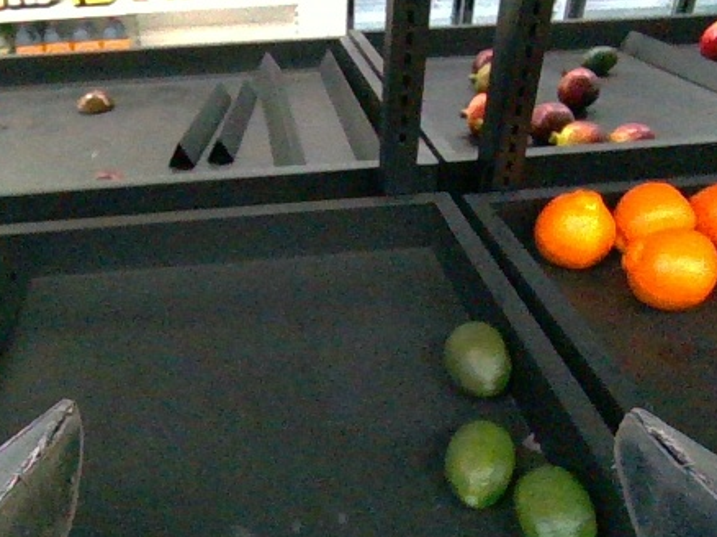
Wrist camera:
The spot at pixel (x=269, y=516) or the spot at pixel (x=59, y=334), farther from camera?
I think the spot at pixel (x=59, y=334).

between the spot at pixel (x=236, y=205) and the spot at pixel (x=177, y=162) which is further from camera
My answer is the spot at pixel (x=177, y=162).

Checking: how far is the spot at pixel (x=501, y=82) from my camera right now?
Depth: 85.6 centimeters.

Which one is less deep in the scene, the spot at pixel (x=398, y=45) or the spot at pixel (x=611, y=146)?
The spot at pixel (x=398, y=45) is closer to the camera.

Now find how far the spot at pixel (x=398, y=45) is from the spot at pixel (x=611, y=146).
Close to 41.2 centimeters.

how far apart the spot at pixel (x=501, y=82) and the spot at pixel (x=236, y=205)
Just about 39.6 centimeters.

